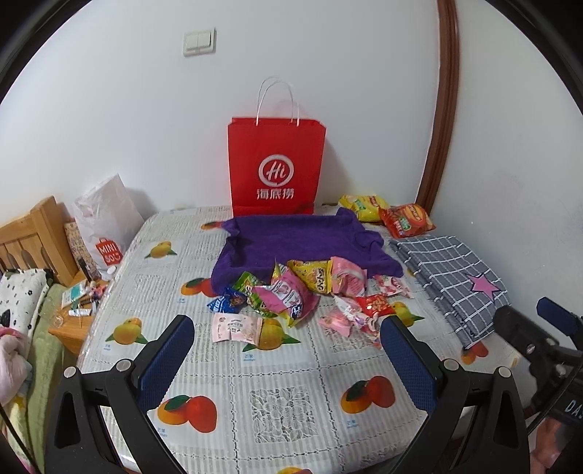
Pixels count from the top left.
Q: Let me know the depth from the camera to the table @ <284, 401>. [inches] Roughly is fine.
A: 10
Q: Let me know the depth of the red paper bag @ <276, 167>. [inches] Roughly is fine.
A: 20
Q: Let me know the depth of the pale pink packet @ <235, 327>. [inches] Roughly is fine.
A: 12
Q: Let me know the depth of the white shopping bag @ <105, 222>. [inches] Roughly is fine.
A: 19
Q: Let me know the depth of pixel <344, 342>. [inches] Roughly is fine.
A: 13
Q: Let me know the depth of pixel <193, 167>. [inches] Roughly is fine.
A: 23
